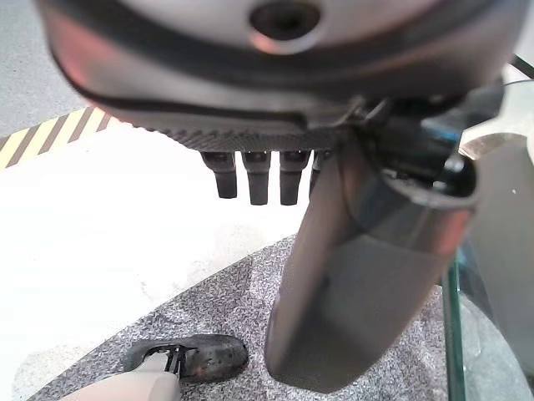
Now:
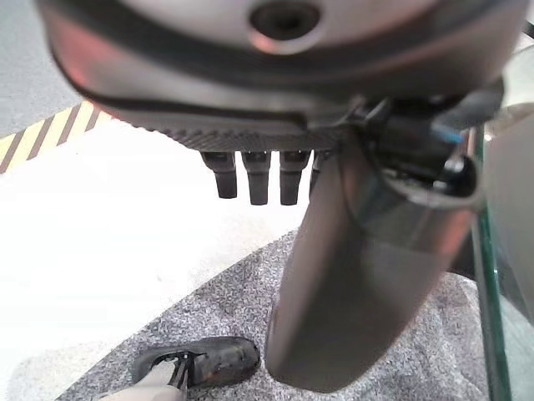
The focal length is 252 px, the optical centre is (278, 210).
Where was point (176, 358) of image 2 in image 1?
[168, 351]
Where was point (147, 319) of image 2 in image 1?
[142, 313]
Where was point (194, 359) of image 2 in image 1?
[185, 353]
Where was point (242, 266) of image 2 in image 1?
[237, 267]
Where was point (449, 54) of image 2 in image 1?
on the gripper
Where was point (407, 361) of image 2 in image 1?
[389, 369]
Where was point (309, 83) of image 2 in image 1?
on the gripper
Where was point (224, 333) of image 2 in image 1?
[215, 331]
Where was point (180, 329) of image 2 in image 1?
[173, 324]
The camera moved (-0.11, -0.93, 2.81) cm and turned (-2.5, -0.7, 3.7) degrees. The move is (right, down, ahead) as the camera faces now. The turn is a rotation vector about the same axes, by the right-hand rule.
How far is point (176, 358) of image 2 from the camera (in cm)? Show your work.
Match in image 1: (168, 351)
Lens distortion: small
Corrected for the turn = (168, 351) rotated by (2.5, 0.7, -3.7) degrees = (183, 343)
Shift in y = 343 - 358 = -15 px
Pixels from centre = 343 - 210 = 133 px
Depth = (focal length · move down - pixels from centre · move ahead) / shift = (252 · (-0.93) - 133 · 2.81) / (-15) = (-234.36 - 373.73) / (-15) = -608.09 / (-15) = 40.5 cm
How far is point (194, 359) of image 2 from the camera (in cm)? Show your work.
Match in image 1: (185, 353)
Lens distortion: small
Corrected for the turn = (185, 353) rotated by (2.5, 0.7, -3.7) degrees = (199, 344)
Shift in y = 344 - 359 = -15 px
Pixels from centre = 344 - 210 = 134 px
Depth = (focal length · move down - pixels from centre · move ahead) / shift = (252 · (-0.93) - 134 · 2.81) / (-15) = (-234.36 - 376.54) / (-15) = -610.9 / (-15) = 40.7 cm
